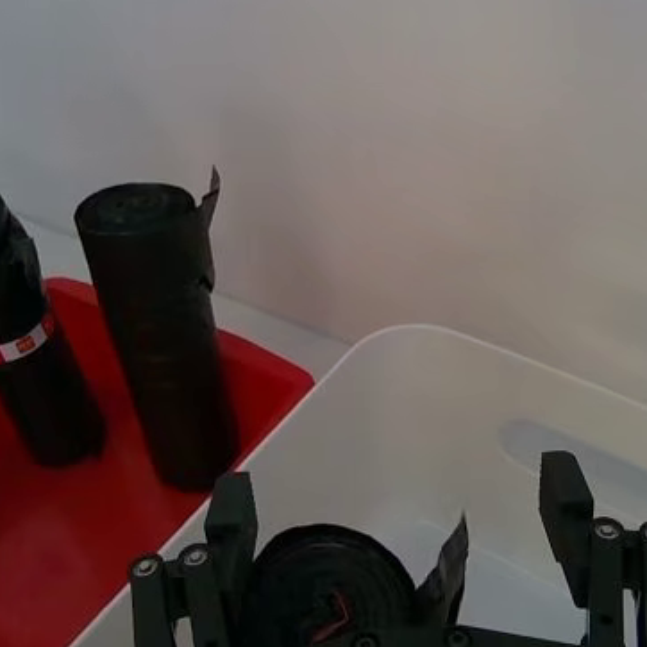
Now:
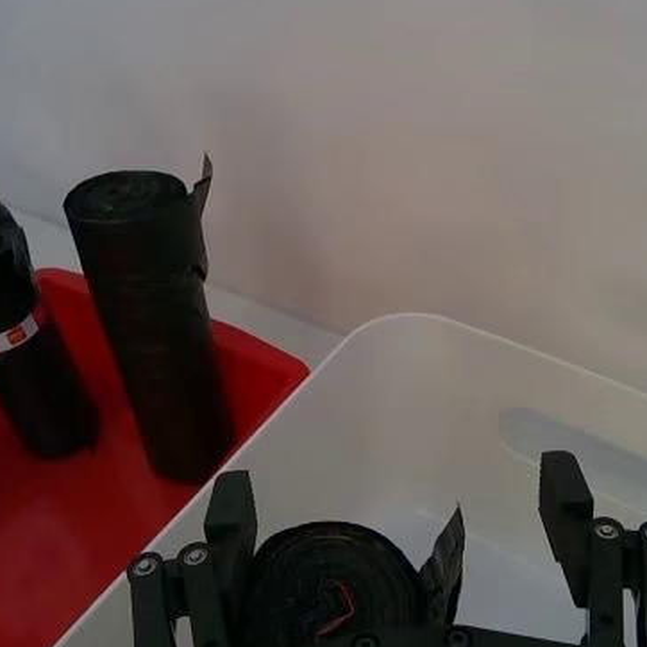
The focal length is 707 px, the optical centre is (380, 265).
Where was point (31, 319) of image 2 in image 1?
[40, 328]
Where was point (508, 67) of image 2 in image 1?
[511, 83]
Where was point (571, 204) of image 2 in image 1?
[572, 218]
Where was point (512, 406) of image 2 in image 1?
[513, 417]
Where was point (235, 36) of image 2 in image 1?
[242, 51]
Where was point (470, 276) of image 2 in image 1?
[473, 287]
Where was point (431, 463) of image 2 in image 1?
[434, 473]
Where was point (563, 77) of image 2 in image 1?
[565, 94]
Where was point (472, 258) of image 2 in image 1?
[475, 270]
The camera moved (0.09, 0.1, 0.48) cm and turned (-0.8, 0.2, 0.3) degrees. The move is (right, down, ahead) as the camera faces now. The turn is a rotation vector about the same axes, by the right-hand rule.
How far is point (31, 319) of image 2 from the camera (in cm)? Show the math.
In image 1: (40, 328)
Lens distortion: small
Corrected for the turn = (40, 328) rotated by (0.8, -0.2, -0.3) degrees = (38, 320)
Disparity in x = 38 - 31 = 7 px, too small to triangulate
Estimated depth: about 31.5 cm
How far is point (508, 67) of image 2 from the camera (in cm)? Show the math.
In image 1: (511, 83)
Lens distortion: small
Corrected for the turn = (511, 83) rotated by (0.8, -0.2, -0.3) degrees = (508, 72)
Disparity in y = 72 - 67 = 5 px, too small to triangulate
Estimated depth: about 29.1 cm
